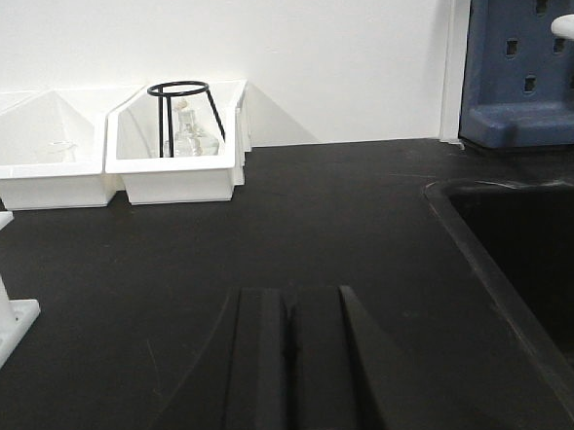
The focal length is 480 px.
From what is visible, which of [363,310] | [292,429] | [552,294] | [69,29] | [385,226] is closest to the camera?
[292,429]

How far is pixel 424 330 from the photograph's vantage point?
1.258 ft

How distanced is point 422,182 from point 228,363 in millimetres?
592

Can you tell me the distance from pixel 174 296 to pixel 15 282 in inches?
6.63

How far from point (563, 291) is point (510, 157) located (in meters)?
0.197

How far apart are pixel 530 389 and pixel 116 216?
47.4cm

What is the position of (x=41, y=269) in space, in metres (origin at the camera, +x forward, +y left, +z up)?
(0.497, 0.250, -0.056)

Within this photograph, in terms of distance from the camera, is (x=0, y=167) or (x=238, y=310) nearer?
(x=238, y=310)

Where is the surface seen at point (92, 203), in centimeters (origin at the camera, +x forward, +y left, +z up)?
(62.3, 25.1, 1.5)

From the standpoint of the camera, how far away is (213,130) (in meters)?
0.694

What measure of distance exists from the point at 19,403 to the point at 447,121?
690 millimetres

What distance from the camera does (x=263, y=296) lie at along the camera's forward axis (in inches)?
4.20

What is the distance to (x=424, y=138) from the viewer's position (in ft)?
2.640

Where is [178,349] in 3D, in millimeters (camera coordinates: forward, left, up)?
(380, 84, -105)

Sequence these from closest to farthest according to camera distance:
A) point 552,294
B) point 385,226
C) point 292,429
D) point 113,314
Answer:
point 292,429 → point 113,314 → point 385,226 → point 552,294

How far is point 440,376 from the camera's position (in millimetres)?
341

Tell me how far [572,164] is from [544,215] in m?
0.103

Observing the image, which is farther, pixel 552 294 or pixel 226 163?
pixel 552 294

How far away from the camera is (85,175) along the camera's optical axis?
58.3 centimetres

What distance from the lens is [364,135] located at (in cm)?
80.8

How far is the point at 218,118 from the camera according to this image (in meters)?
0.687

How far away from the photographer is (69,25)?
2.384 ft

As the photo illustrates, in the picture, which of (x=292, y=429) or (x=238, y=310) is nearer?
(x=292, y=429)
